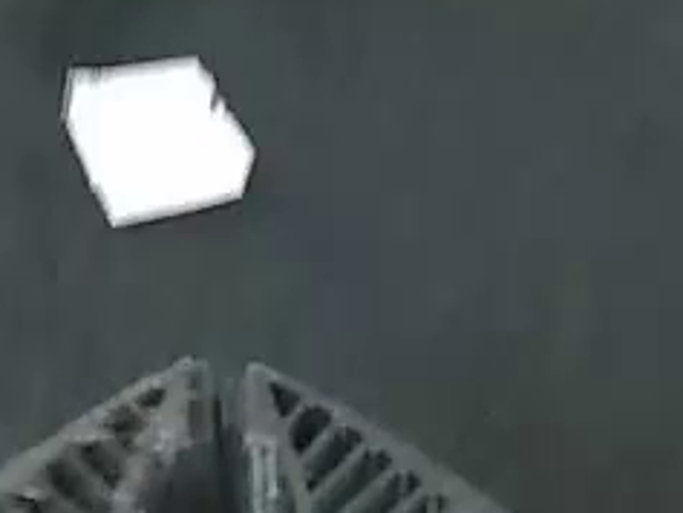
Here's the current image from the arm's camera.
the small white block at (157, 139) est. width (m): 0.03
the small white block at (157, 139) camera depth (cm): 22
